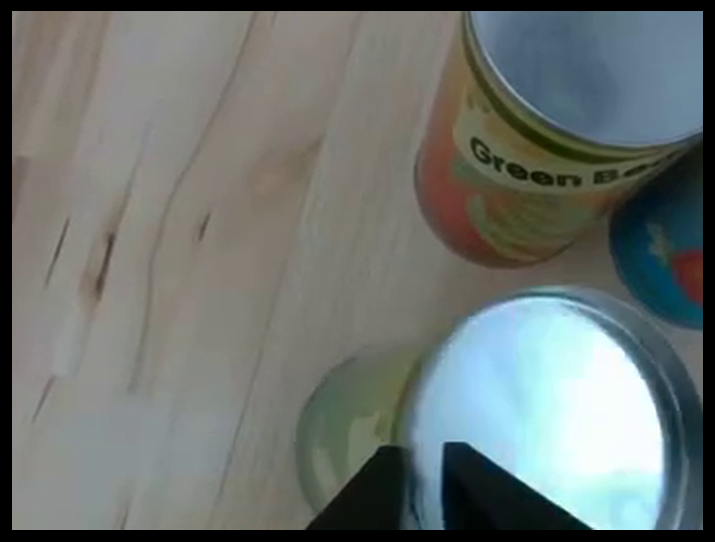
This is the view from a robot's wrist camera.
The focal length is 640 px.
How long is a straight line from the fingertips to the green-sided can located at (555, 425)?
The Euclidean distance from the gripper fingertips to the green-sided can located at (555, 425) is 2.7 cm.
